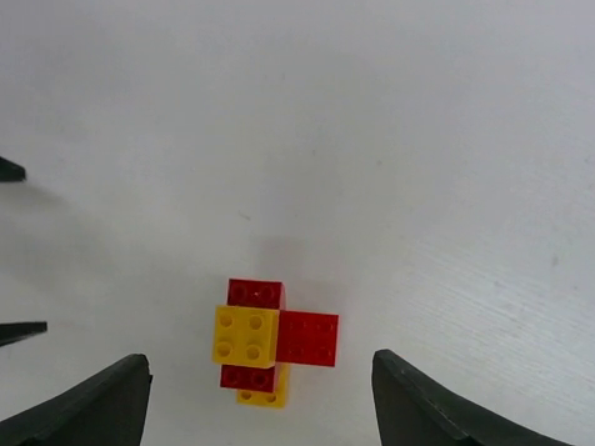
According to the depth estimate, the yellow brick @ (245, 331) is 10.3 in from the camera.
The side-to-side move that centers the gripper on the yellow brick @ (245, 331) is 0.4 in to the left.
